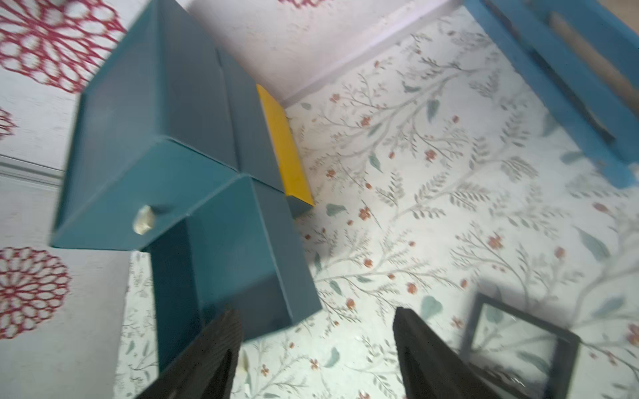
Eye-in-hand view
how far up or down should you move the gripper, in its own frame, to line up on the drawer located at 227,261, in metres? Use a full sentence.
The up/down move of the end effector in its own frame that lines it up with the drawer located at 227,261 is 0.116 metres down.
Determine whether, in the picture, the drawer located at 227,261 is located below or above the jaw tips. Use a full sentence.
The drawer located at 227,261 appears above the jaw tips in the picture.
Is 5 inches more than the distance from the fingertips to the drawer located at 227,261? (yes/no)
No.
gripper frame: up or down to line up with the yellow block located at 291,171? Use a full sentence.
In the tool frame, the vertical direction toward the yellow block located at 291,171 is down.
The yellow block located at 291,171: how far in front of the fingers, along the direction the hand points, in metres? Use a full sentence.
To be level with the yellow block located at 291,171, the gripper must still advance 0.235 metres.
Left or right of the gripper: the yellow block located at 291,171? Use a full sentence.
With respect to the fingers, the yellow block located at 291,171 is located on the left.
